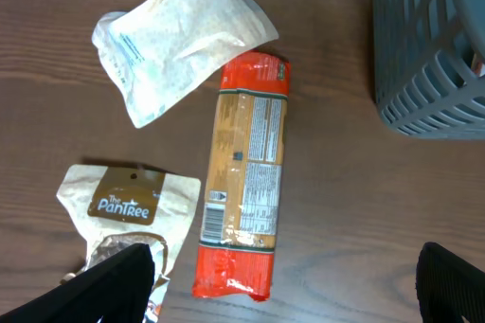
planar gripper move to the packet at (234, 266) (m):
left: 0.046, then down: 0.192
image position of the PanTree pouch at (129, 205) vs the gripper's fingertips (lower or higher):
higher
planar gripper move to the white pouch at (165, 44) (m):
left: 0.132, then up: 0.028
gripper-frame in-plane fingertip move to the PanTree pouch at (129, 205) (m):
left: 0.166, then down: 0.134
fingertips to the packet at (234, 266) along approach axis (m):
0.180
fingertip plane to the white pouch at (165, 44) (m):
0.315
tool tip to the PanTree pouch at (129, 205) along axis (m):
0.215
